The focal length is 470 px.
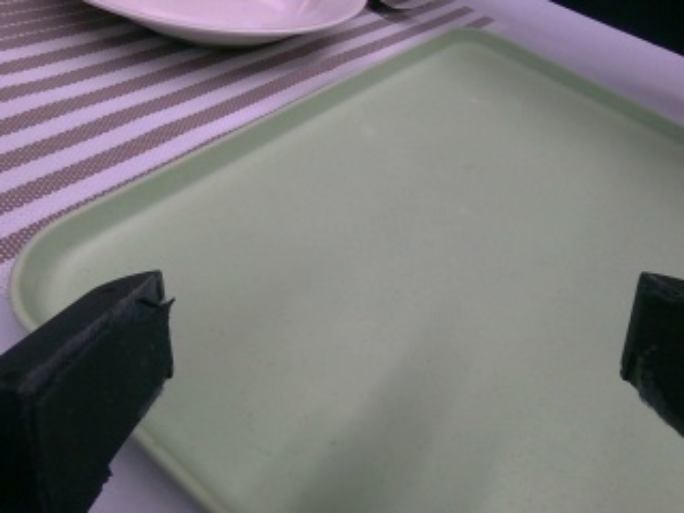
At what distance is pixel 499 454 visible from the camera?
157mm

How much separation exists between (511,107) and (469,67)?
2.15 inches

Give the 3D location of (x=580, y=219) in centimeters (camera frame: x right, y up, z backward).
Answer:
(13.2, 2.1, -25.3)

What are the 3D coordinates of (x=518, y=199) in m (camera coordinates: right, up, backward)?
(0.098, 0.031, -0.254)

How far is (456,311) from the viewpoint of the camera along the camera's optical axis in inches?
7.65

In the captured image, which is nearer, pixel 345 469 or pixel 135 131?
pixel 345 469

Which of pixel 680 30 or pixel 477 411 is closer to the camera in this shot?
pixel 477 411

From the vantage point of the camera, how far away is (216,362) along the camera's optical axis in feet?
0.527

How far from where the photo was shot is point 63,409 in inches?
2.27

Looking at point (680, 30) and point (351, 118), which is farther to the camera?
point (680, 30)

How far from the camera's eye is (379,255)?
20.7 centimetres

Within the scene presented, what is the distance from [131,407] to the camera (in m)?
0.075

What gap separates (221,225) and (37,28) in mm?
189

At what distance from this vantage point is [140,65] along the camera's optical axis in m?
0.271

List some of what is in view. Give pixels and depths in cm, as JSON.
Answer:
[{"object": "placemat", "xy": [30, 118], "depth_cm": 22.5}, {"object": "green tray", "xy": [437, 214], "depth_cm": 23.2}]

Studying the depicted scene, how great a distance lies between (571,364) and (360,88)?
0.654 ft

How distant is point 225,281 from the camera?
7.21 inches

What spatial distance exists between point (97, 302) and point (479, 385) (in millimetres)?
141
